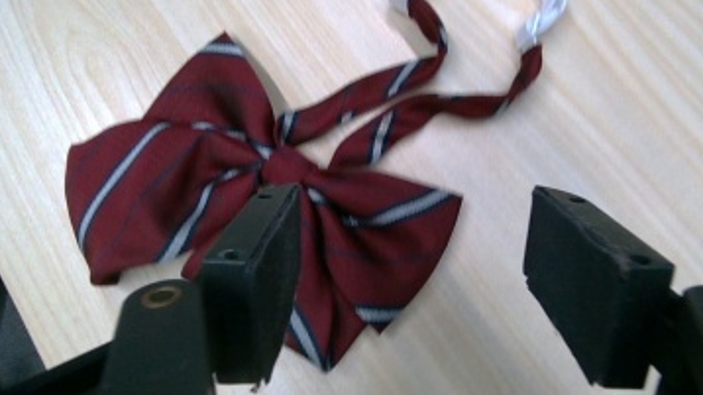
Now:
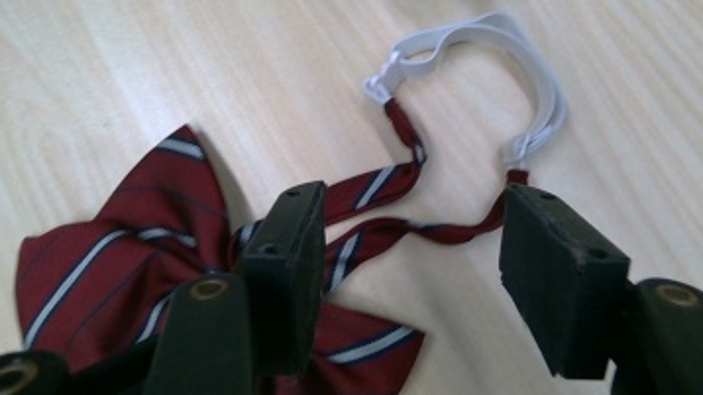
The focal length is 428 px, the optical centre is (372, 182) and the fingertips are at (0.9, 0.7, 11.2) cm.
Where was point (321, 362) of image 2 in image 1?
[363, 230]
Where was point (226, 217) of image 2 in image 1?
[269, 106]
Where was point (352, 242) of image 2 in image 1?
[387, 120]
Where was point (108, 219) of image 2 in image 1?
[153, 118]
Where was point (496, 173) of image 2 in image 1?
[511, 58]
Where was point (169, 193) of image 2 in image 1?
[210, 92]
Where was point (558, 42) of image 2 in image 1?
out of view
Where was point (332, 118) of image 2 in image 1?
[358, 24]
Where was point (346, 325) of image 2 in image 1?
[388, 188]
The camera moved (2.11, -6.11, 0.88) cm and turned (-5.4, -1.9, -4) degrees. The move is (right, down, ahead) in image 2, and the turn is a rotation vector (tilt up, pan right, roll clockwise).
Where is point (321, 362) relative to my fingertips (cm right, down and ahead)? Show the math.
Same point in image 1: (363, 230)
Lens distortion: small
Corrected for the turn = (363, 230) rotated by (5.4, 1.9, 4) degrees = (375, 189)
Shift in y = 189 − 362 = -173 px
Pixels from centre = 189 − 182 = 7 px
Depth = (focal length × move down − pixels from centre × move ahead) ÷ shift = (428 × (-6.11) − 7 × 0.88) ÷ (-173) = (-2615.08 − 6.16) ÷ (-173) = -2621.24 ÷ (-173) = 15.2 cm
Right of the camera = (x − centre x) × depth ÷ focal length = (321 − 372) × 15.2 ÷ 428 = -1.8 cm
Down from the camera = (y − centre y) × depth ÷ focal length = (362 − 182) × 15.2 ÷ 428 = 6.4 cm
From the fingertips = (right, down, depth) − fingertips = (-1.8, 6.4, 15.2) − (0.9, 0.7, 11.2) = (-2.7, 5.7, 4.0) cm
Would closing now pinch that exact spot? no
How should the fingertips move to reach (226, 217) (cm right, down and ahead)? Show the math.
Same point in image 1: (269, 106)
Lens distortion: small
Corrected for the turn = (269, 106) rotated by (5.4, 1.9, 4) degrees = (289, 58)
Shift in y = 58 − 217 = -159 px
Pixels from centre = 58 − 182 = -124 px
Depth = (focal length × move down − pixels from centre × move ahead) ÷ shift = (428 × (-6.11) − (-124) × 0.88) ÷ (-159) = (-2615.08 − (-109.12)) ÷ (-159) = -2505.96 ÷ (-159) = 15.8 cm
Right of the camera = (x − centre x) × depth ÷ focal length = (226 − 372) × 15.8 ÷ 428 = -5.4 cm
Down from the camera = (y − centre y) × depth ÷ focal length = (217 − 182) × 15.8 ÷ 428 = 1.3 cm
From the fingertips = (right, down, depth) − fingertips = (-5.4, 1.3, 15.8) − (0.9, 0.7, 11.2) = (-6.3, 0.6, 4.6) cm
Would closing now pinch that exact spot? no
